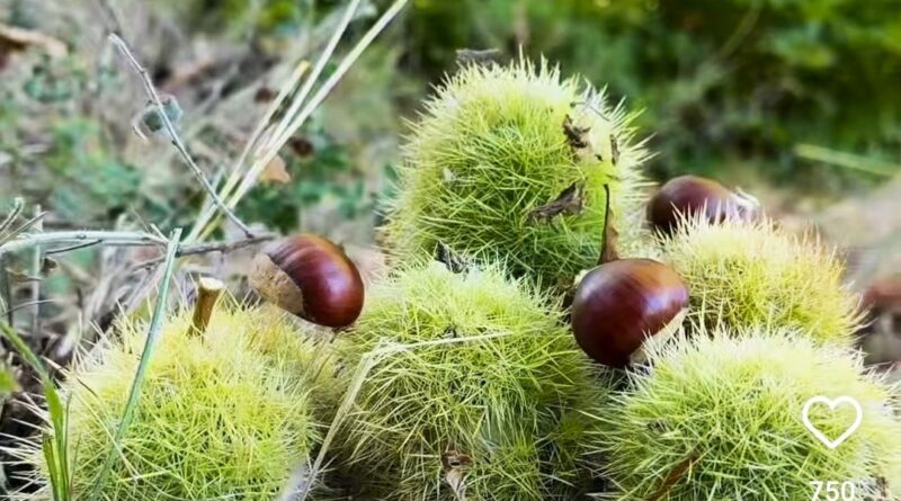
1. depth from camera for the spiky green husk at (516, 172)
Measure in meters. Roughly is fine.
0.41 meters
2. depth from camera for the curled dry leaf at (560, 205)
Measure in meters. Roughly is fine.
0.40 meters
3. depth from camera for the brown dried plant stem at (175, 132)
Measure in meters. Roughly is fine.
0.43 meters
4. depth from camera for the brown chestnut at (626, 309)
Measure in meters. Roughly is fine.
0.36 meters
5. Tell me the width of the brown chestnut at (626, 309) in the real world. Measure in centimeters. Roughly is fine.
3 centimeters
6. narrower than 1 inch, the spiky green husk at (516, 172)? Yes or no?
no
